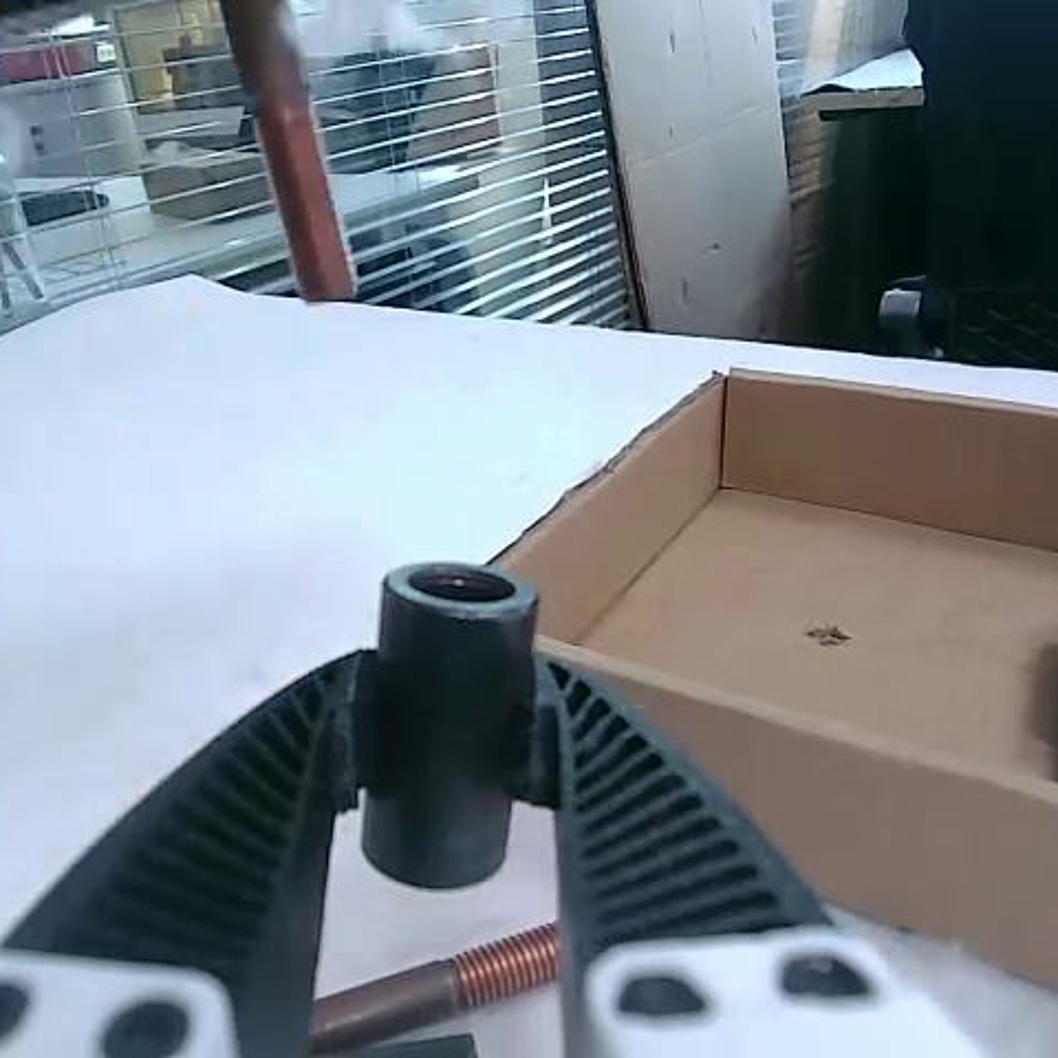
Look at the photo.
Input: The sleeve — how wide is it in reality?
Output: about 2 cm
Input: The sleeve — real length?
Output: about 4 cm
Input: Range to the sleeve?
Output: about 11 cm
